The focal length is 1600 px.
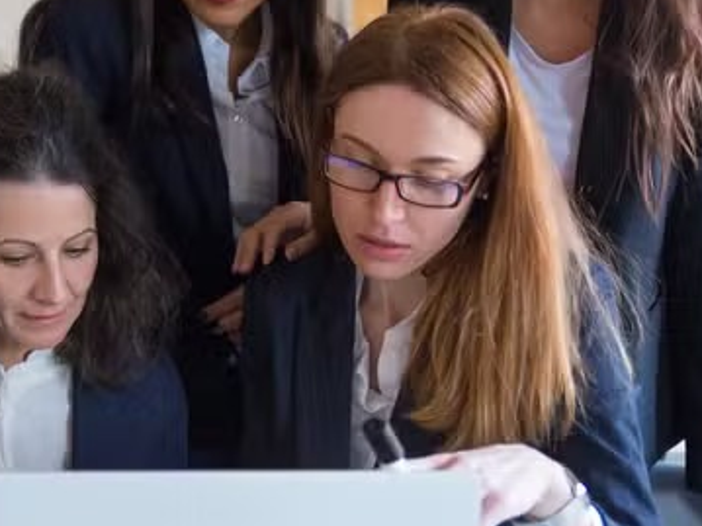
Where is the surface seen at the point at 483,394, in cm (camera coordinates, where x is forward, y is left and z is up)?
(156, -12, -12)

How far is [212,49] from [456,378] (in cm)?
60

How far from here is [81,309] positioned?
66.4 inches

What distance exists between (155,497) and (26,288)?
64 centimetres

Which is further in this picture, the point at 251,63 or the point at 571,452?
the point at 251,63

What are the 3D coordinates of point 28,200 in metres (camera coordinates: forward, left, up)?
(1.65, 0.34, 0.06)

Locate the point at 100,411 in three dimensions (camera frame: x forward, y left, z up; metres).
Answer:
(1.70, 0.27, -0.16)

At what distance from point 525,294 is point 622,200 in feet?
1.32

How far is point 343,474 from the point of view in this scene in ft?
3.56

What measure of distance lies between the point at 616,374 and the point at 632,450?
3.0 inches

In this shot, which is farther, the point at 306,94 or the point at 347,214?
the point at 306,94

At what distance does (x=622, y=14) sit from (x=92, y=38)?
0.63 m

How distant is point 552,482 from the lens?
132 cm

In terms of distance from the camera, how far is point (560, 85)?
1.99 metres

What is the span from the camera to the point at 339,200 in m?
1.63

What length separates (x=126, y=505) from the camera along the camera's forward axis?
107cm

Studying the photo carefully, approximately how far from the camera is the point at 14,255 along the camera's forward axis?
5.41ft

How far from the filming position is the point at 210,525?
1.08 m

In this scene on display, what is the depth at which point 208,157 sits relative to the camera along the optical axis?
196 centimetres

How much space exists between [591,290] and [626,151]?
1.03 feet

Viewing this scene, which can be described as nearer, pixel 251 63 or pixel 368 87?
pixel 368 87
